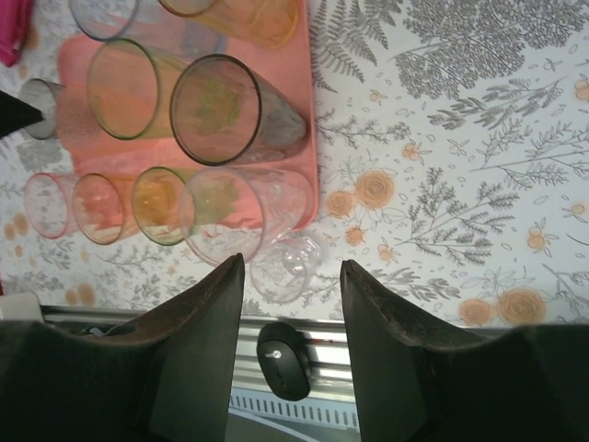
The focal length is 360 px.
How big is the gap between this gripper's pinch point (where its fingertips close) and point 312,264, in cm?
27.6

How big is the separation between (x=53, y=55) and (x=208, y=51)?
289mm

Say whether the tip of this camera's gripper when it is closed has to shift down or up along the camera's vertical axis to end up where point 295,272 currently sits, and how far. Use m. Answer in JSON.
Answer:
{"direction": "down", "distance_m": 0.044}

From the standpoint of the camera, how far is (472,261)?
355 millimetres

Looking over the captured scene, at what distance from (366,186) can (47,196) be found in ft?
1.307

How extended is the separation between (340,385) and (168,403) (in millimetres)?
414

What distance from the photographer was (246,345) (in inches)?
18.92

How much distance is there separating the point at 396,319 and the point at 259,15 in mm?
304

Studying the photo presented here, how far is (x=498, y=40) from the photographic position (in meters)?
0.316

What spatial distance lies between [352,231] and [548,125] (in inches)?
8.03

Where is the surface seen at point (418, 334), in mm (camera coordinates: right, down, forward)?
(24, 23, 72)

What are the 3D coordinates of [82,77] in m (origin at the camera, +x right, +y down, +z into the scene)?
(-0.303, -0.201, 0.508)

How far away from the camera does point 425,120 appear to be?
1.148ft

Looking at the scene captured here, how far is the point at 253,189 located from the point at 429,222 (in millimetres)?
191

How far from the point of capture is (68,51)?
1.659 feet

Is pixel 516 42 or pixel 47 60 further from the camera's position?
pixel 47 60

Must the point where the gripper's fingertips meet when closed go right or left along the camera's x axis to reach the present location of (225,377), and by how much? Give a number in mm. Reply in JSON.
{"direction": "left", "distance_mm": 20}

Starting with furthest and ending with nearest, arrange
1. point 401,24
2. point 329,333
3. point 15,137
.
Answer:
point 15,137 → point 329,333 → point 401,24

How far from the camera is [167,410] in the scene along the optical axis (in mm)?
66

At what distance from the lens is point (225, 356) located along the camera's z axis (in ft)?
0.361

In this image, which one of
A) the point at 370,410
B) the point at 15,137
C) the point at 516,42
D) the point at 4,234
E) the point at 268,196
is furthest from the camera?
the point at 4,234

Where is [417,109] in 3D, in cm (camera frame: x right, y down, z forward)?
(11.8, -10.8, 35.1)

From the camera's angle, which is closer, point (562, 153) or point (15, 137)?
point (562, 153)

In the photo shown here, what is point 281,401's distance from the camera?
473 millimetres

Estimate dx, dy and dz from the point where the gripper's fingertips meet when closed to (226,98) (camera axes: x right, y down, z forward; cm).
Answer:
(-5.2, -11.4, 13.3)

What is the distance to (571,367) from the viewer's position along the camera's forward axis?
3.3cm
